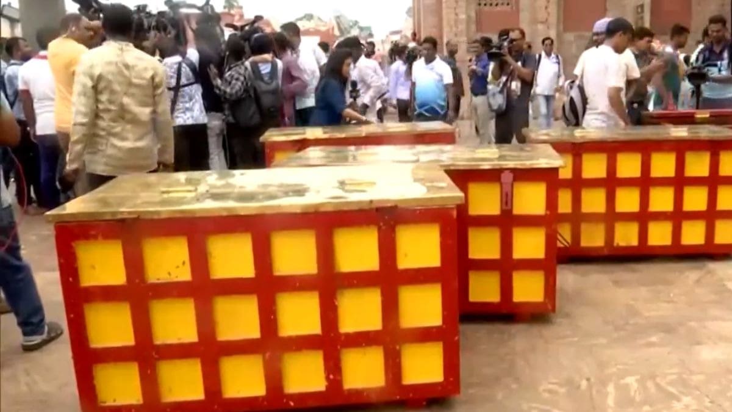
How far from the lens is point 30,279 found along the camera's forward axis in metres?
3.22

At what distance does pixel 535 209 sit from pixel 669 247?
4.87ft

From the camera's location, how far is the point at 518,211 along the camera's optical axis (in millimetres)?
3289

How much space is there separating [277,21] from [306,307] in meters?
4.51

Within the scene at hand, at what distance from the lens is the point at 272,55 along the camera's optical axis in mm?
5703

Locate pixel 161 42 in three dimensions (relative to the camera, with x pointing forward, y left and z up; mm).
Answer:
(5215, 1486, 1187)

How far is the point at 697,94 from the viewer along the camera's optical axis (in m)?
5.87

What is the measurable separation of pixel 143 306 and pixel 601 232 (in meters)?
2.86

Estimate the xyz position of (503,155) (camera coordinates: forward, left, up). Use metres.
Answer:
(3.47, -0.66, 0.24)

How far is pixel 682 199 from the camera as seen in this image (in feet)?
13.9

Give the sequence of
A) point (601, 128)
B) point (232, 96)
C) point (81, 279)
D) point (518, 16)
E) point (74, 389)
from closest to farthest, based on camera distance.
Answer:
1. point (81, 279)
2. point (74, 389)
3. point (601, 128)
4. point (232, 96)
5. point (518, 16)

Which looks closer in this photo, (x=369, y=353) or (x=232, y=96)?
(x=369, y=353)

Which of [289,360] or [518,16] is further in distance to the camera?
[518,16]

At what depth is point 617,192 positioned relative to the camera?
4.21 m

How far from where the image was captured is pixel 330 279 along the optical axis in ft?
8.00

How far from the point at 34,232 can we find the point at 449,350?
4133 millimetres

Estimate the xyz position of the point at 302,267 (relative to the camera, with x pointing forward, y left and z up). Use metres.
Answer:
(2.43, 0.21, -0.21)

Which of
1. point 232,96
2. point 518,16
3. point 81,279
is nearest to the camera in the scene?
point 81,279

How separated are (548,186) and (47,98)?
13.7ft

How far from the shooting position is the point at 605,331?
10.9 ft

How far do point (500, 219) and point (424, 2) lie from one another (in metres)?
9.44

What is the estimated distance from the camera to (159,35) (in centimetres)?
512

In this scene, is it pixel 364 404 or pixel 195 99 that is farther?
pixel 195 99
